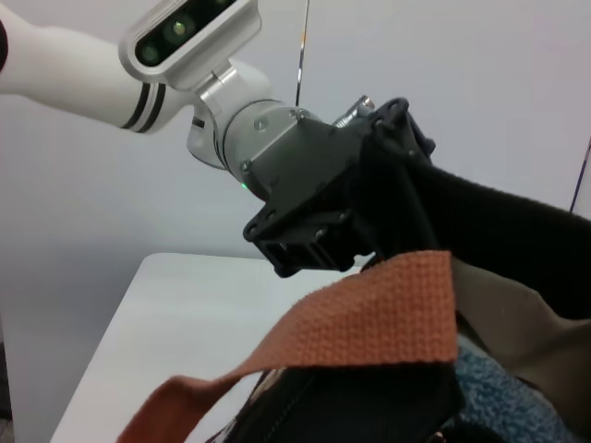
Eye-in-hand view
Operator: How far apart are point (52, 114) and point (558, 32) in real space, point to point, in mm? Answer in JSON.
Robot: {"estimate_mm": 659}
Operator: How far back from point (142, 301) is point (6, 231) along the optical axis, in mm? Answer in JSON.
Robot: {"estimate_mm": 123}
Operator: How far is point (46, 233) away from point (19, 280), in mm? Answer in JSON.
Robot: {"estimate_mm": 88}
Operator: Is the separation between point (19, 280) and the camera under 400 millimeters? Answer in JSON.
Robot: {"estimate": false}
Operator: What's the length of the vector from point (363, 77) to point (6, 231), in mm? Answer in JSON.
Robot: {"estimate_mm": 532}
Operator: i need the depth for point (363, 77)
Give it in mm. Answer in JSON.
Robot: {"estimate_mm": 741}
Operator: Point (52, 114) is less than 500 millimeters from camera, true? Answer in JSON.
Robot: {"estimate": false}
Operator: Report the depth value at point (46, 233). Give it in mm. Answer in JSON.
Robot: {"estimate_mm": 786}
